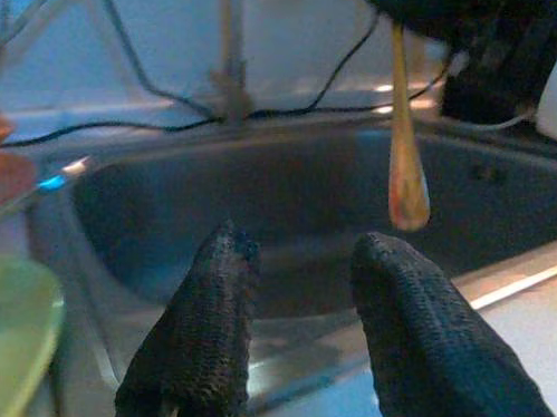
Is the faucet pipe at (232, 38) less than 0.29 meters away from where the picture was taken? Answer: no
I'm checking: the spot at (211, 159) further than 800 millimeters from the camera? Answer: no
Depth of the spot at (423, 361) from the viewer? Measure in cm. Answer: 6.4 centimeters or so.
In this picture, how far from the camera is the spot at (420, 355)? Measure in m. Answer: The spot at (420, 355) sits about 0.065 meters away.
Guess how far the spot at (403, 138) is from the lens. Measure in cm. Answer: Its depth is about 20.6 centimeters.
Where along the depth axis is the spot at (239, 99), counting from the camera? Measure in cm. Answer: 55.7 centimeters from the camera.
